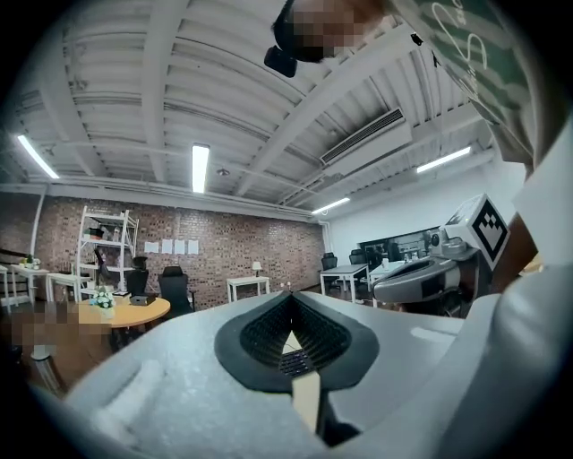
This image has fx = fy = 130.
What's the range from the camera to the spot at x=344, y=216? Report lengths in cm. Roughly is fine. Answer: about 457 cm
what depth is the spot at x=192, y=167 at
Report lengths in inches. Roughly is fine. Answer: about 57 in
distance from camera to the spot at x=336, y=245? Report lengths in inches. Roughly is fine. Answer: about 188 in
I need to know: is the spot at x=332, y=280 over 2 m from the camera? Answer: yes
